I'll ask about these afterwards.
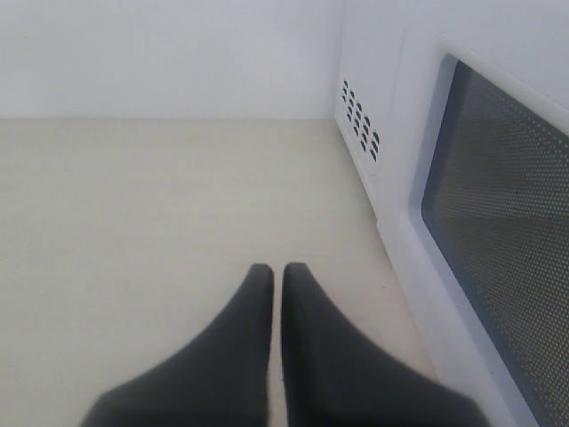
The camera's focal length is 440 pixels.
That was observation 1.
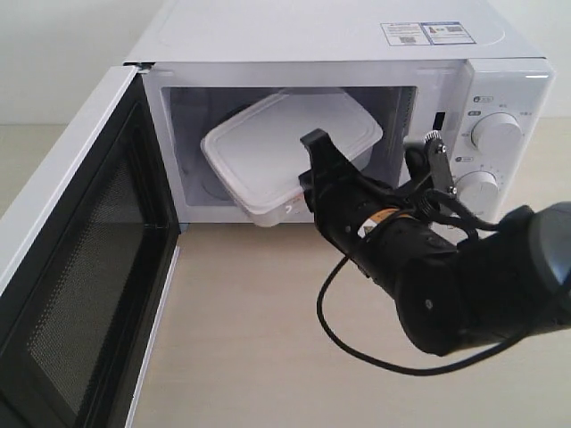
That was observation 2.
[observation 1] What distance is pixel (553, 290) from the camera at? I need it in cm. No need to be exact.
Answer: about 20 cm
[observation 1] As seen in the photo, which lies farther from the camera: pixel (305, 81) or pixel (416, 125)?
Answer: pixel (305, 81)
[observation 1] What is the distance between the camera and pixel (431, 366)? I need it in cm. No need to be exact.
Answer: about 31 cm
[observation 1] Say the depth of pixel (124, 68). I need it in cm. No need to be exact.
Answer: about 60 cm
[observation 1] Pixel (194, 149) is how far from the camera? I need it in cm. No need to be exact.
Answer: about 59 cm
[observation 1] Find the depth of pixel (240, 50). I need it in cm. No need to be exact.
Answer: about 59 cm
